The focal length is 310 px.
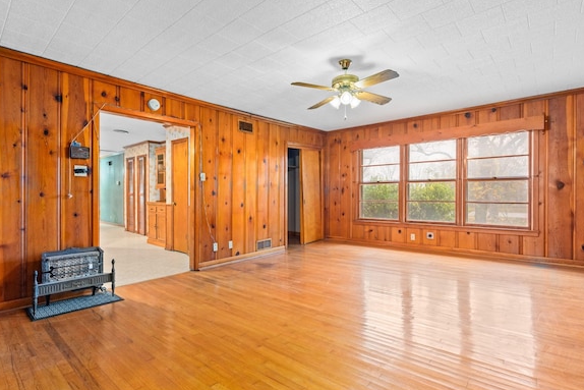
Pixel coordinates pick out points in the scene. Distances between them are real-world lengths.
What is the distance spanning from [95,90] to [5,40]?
2.93 ft

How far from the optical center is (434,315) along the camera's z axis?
290 cm

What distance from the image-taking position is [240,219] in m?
5.35

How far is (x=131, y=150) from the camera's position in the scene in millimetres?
8772

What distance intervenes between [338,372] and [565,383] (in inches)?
52.0

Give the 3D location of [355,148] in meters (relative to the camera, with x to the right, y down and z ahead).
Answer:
(1.37, -1.02, 6.82)

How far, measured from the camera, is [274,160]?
19.8ft

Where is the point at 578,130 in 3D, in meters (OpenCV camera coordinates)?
(4.15, -0.93, 4.70)

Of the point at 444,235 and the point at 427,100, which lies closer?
the point at 427,100

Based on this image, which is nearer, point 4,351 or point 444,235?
point 4,351

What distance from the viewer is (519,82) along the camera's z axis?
425 cm

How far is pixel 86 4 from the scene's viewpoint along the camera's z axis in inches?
88.6

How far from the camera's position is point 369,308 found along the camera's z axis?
3067mm

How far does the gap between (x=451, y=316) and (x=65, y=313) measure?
3575 mm

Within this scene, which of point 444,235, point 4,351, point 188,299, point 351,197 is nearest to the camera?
point 4,351

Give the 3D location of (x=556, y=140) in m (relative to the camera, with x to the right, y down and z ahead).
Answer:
(3.96, -0.83, 4.86)

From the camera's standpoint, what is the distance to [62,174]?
329cm

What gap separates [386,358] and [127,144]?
28.0 ft

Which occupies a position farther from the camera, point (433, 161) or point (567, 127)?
point (433, 161)

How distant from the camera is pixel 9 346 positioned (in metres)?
2.22

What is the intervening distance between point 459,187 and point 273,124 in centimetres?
357

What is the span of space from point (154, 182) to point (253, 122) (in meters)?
3.56

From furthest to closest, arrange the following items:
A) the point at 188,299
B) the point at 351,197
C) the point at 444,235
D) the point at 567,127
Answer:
1. the point at 351,197
2. the point at 444,235
3. the point at 567,127
4. the point at 188,299
